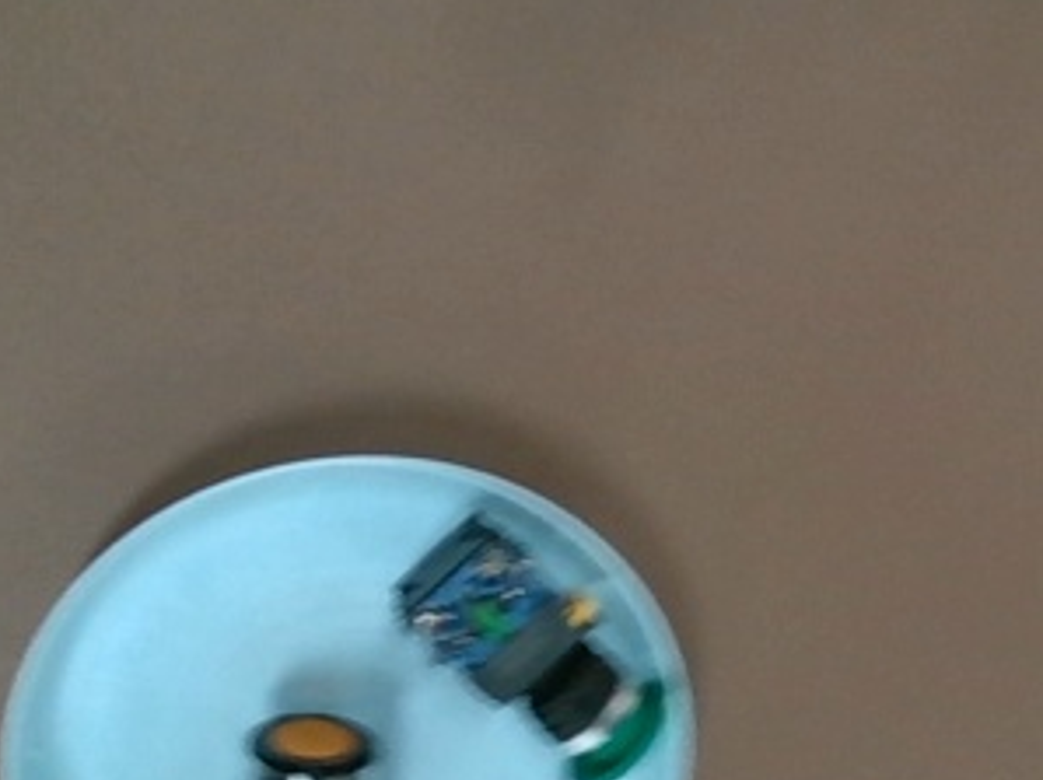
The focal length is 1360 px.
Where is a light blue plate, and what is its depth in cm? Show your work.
Location: (239, 610)
Opposite edges: (1, 753), (691, 753)
Apparent size = 691 - 1 = 690 px
Actual size: about 18.7 cm
Distance from the camera = focal length * actual size / apparent size = 1360 * 18.7 / 690 = 36.9 cm
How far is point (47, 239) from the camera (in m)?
0.330
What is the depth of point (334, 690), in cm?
38.7
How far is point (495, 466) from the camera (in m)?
0.378
